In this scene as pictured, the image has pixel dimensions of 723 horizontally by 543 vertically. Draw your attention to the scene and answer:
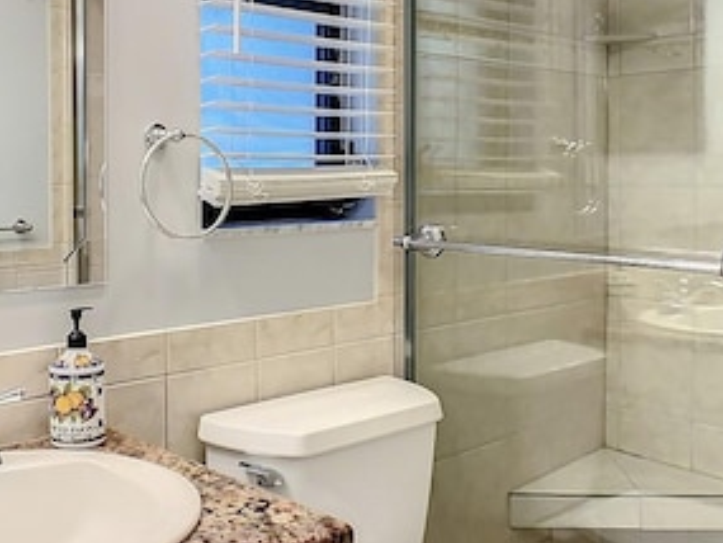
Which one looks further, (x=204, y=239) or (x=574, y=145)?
(x=574, y=145)

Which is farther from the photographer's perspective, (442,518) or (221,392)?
(442,518)

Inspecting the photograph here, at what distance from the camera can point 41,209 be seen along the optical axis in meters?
1.38

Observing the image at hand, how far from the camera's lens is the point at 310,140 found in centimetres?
179

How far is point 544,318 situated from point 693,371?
315 millimetres

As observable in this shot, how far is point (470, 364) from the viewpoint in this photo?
2.06 m

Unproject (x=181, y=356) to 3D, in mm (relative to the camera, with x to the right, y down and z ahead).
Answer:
(-318, 148, 1572)

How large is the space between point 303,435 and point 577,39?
1.03 meters

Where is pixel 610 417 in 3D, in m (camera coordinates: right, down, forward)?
(0.54, 0.32, 2.12)

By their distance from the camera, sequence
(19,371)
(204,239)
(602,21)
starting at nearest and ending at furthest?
1. (19,371)
2. (204,239)
3. (602,21)

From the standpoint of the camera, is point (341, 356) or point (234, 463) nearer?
point (234, 463)

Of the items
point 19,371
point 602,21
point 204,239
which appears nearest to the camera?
point 19,371

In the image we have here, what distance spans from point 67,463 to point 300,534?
381mm

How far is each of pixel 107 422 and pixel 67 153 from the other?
44cm

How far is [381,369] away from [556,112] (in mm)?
659

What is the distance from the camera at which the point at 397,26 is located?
1968 mm

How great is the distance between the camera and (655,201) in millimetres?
1830

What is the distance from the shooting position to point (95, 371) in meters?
1.33

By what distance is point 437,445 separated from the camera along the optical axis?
6.69 ft

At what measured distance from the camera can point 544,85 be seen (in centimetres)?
198

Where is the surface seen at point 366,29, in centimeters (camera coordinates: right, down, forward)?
(1, -50, 186)

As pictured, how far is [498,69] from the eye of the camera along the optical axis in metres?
1.99

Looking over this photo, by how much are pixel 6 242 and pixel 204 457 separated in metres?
0.52
